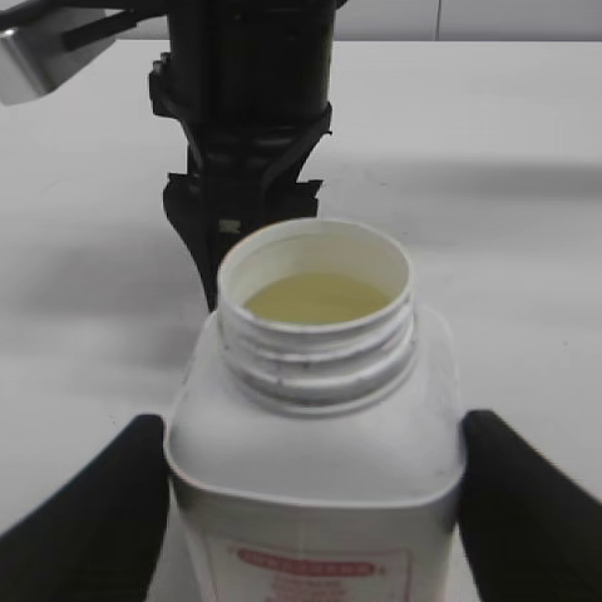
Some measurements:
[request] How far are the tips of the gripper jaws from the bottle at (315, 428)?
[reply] 20 mm
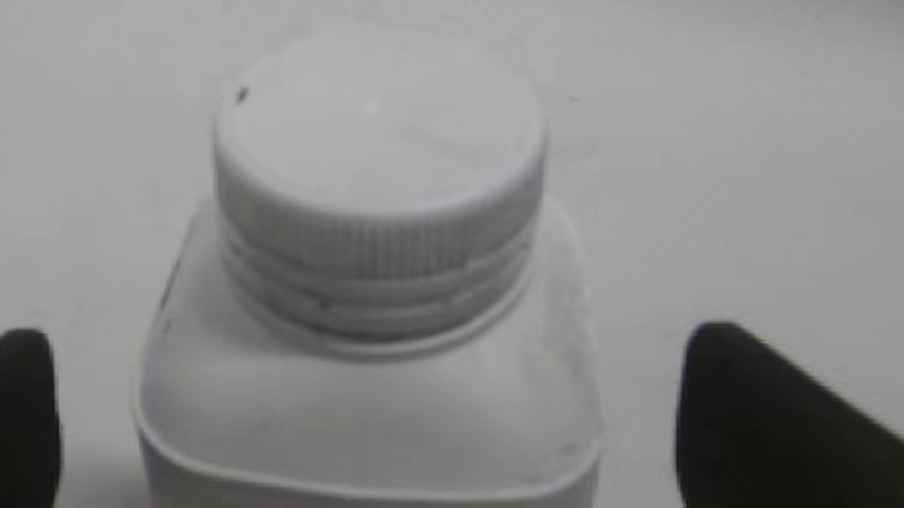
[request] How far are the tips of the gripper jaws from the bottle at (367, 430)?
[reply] 13 mm
